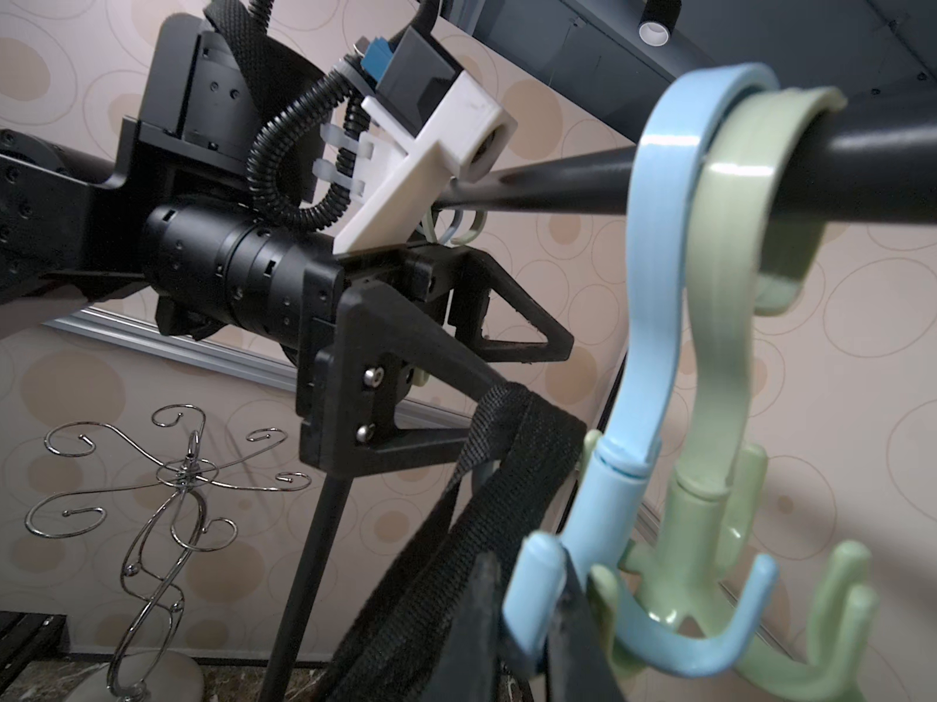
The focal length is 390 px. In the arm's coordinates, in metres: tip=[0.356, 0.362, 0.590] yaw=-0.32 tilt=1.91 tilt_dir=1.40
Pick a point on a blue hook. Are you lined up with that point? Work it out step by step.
Blue hook: at (655, 303)
Spot straight below the gripper: (525, 572)
Gap right in the image ≈ -0.002 m
Gap up in the image ≈ -0.017 m, ignoring height (the point only appears above the landing spot because of the viewpoint)
Image right, in the arm's axes = (cos(yaw), sin(yaw)) = (cos(-0.32), sin(-0.32)) = (0.949, -0.315)
Image up, in the arm's axes = (-sin(yaw), cos(yaw)) = (0.315, 0.949)
Move = gap right · image right + gap up · image up = -0.002 · (0.949, -0.315) + (-0.017) · (0.315, 0.949) = (-0.007, -0.016) m
Goal = tip + move = (0.356, 0.362) + (-0.007, -0.016) = (0.349, 0.346) m
Distance to move = √((-0.007)² + (-0.016)²) = 0.017 m
Lined up (within 0.02 m)? 0.017 < 0.02, so yes
